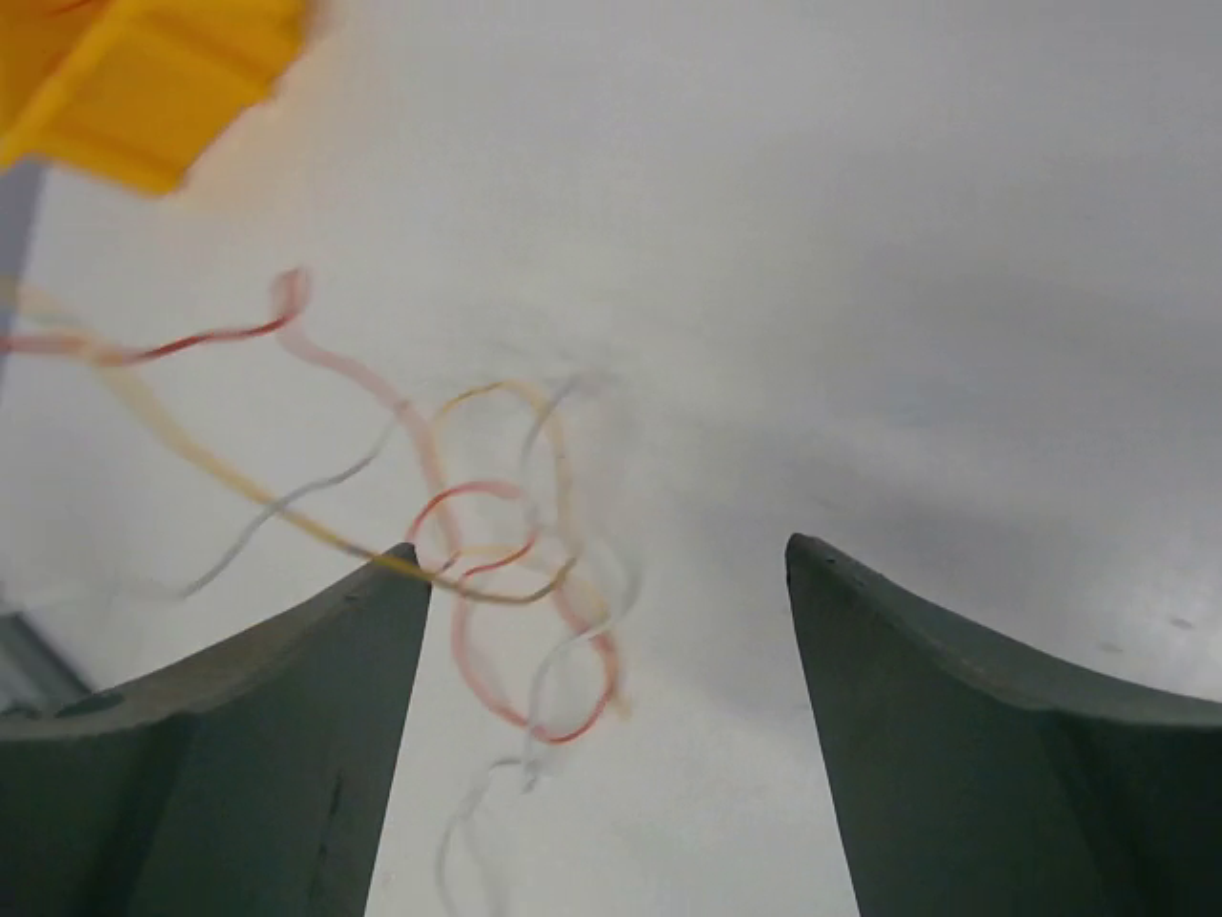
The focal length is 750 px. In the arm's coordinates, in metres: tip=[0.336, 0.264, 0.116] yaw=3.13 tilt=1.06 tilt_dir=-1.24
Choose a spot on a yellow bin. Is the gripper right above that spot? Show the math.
Yellow bin: at (121, 90)
Going straight down, the gripper lands at: (776, 546)
Offset right in the image: about -0.307 m
Offset up in the image: about 0.218 m
Image right, in the arm's axes = (cos(yaw), sin(yaw)) = (cos(3.13), sin(3.13)) = (-1.000, 0.012)
Image up, in the arm's axes = (-sin(yaw), cos(yaw)) = (-0.012, -1.000)
Move = offset right * image right + offset up * image up = -0.307 * (-1.000, 0.012) + 0.218 * (-0.012, -1.000) = (0.304, -0.222) m
Goal = tip + move = (0.336, 0.264) + (0.304, -0.222) = (0.640, 0.042) m
Length of the move = sqrt(0.304^2 + (-0.222)^2) = 0.376 m
Lined up (within 0.02 m)? 0.376 >= 0.02, so no
